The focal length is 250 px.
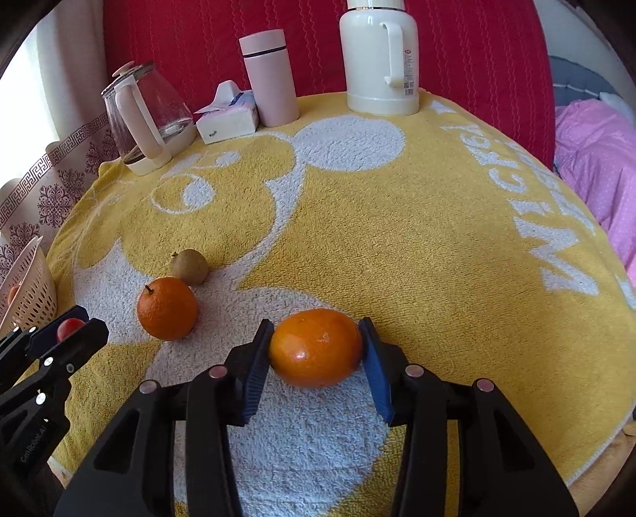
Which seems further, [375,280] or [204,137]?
[204,137]

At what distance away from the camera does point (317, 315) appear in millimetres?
101

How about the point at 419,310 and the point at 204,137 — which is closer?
the point at 419,310

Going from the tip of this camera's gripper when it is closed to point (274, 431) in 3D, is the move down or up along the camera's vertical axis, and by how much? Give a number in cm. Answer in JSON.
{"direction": "down", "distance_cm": 4.5}

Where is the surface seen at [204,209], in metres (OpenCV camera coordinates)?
(-0.108, -0.050, 0.214)

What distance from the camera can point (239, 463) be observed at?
3.32 inches

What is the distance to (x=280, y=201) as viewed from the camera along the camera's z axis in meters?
0.202

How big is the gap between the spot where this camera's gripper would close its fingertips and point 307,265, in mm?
44

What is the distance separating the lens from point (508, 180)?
18.3 cm

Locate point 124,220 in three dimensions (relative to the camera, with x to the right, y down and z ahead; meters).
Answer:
(-0.239, -0.052, 0.231)

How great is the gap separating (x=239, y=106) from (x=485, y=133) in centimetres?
37.0

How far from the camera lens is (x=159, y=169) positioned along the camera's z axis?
320 mm

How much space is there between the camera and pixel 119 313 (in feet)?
0.498

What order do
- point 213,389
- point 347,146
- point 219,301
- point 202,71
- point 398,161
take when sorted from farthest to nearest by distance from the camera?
point 202,71 > point 347,146 > point 398,161 > point 219,301 > point 213,389

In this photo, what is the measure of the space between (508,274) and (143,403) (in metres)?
0.201

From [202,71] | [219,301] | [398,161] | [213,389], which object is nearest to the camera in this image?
[213,389]

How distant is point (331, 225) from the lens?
17.5 cm

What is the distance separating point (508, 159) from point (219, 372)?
338 millimetres

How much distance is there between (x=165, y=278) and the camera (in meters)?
0.128

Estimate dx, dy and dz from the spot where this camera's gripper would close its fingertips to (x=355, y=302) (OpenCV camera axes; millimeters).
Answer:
(21, -14, 6)

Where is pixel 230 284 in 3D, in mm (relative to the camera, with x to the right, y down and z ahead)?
(-57, 15, 156)

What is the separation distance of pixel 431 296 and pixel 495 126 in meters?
0.871

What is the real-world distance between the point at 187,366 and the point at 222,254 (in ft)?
0.280

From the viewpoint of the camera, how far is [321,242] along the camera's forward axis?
0.545 ft

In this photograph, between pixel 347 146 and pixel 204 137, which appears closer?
pixel 347 146

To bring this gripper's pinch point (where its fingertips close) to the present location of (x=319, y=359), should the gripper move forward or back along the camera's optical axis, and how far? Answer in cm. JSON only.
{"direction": "back", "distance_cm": 4.0}

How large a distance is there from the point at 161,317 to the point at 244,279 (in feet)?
0.198
